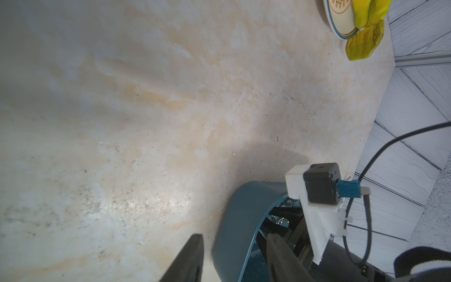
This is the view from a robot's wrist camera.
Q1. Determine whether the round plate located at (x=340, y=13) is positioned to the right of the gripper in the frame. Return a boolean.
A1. True

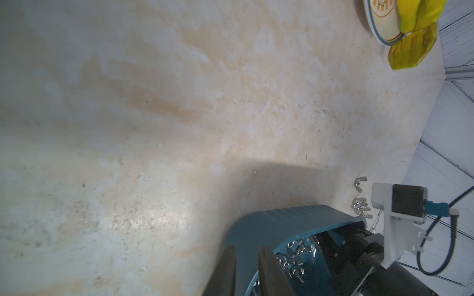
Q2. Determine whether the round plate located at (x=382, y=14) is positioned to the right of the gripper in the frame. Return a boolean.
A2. True

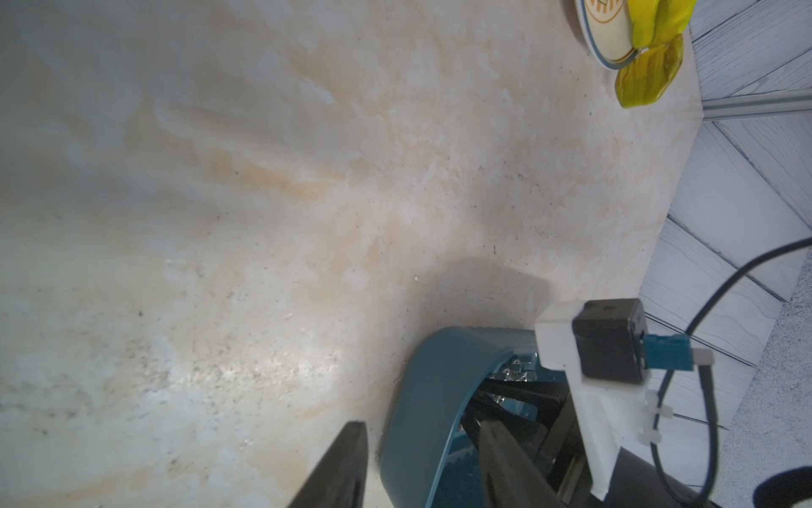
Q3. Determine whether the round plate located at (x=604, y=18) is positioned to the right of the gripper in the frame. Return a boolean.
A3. True

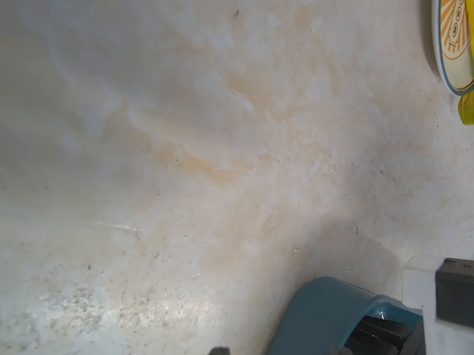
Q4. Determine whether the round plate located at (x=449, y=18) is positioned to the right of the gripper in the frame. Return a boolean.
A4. True

